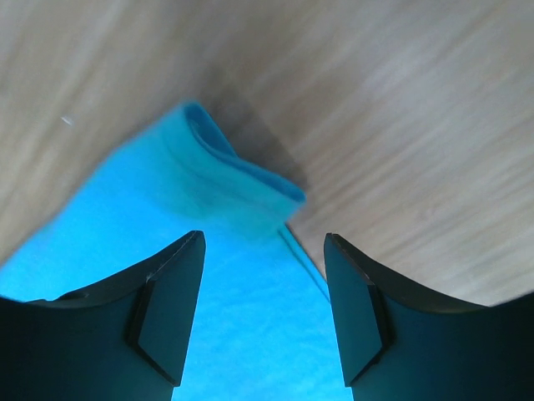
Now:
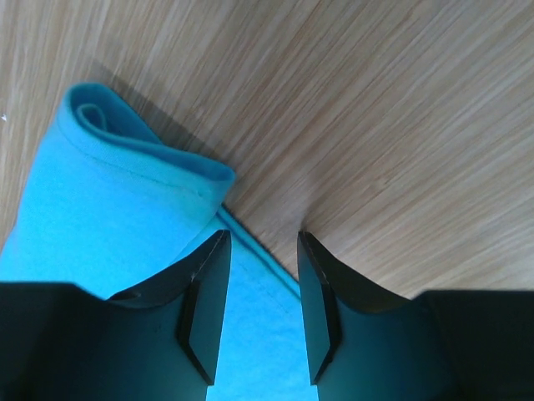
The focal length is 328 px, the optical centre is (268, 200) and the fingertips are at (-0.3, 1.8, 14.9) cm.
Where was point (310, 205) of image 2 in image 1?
[366, 226]
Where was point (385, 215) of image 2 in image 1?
[425, 237]
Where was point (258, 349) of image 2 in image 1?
[280, 356]
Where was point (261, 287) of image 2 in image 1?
[300, 298]
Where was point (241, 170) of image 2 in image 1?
[312, 192]
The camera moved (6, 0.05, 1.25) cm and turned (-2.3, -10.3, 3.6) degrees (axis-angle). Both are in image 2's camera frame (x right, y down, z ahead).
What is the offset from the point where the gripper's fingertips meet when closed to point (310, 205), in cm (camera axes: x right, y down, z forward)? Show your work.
In image 1: (366, 226)
Lens distortion: small
Without the rotation = (366, 226) rotated by (2.3, 10.3, -3.6) degrees = (436, 206)
Disparity in x = 436 − 310 = 126 px
Pixels from centre = 436 − 268 = 168 px
Depth = (focal length × move right − pixels from centre × move ahead) / disparity = (328 × 6 − 168 × 1.25) / 126 = (1968 − 210) / 126 = 1758 / 126 = 14.0 cm
Right of the camera = (x − centre x) × depth / focal length = (310 − 268) × 14.0 / 328 = 1.8 cm
Down from the camera = (y − centre y) × depth / focal length = (205 − 200) × 14.0 / 328 = 0.2 cm
From the fingertips = (right, down, depth) − fingertips = (1.8, 0.2, 14.0) − (-0.3, 1.8, 14.9) = (2.1, -1.6, -0.9) cm
Between the fingers? maybe
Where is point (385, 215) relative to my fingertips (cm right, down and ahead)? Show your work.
In image 1: (425, 237)
Lens distortion: small
Without the rotation = (425, 237) rotated by (2.3, 10.3, -3.6) degrees = (506, 214)
Disparity in x = 506 − 385 = 121 px
Pixels from centre = 506 − 268 = 238 px
Depth = (focal length × move right − pixels from centre × move ahead) / disparity = (328 × 6 − 238 × 1.25) / 121 = (1968 − 297.5) / 121 = 1670.5 / 121 = 13.8 cm
Right of the camera = (x − centre x) × depth / focal length = (385 − 268) × 13.8 / 328 = 4.9 cm
Down from the camera = (y − centre y) × depth / focal length = (215 − 200) × 13.8 / 328 = 0.6 cm
From the fingertips = (right, down, depth) − fingertips = (4.9, 0.6, 13.8) − (-0.3, 1.8, 14.9) = (5.2, -1.2, -1.1) cm
Between the fingers? no
